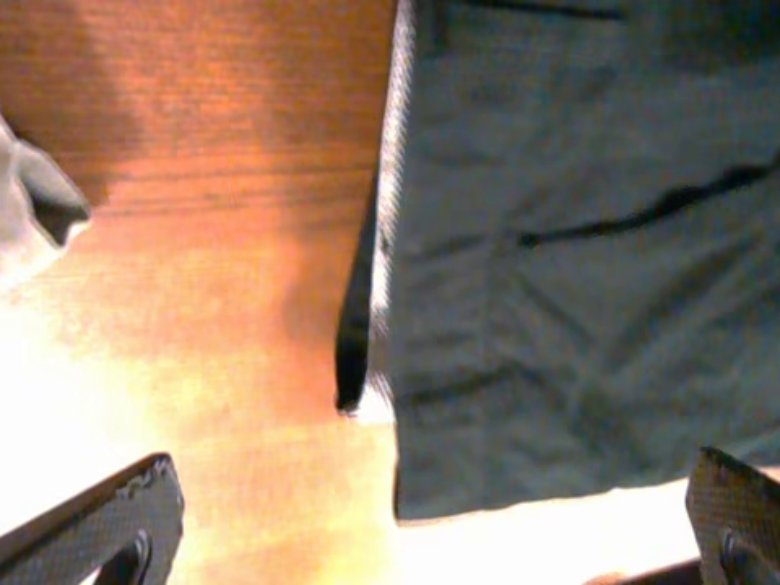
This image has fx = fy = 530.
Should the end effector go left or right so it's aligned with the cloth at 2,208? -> left
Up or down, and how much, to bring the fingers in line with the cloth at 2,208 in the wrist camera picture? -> up by 1.1 in
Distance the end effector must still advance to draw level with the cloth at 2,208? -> approx. 3.0 in
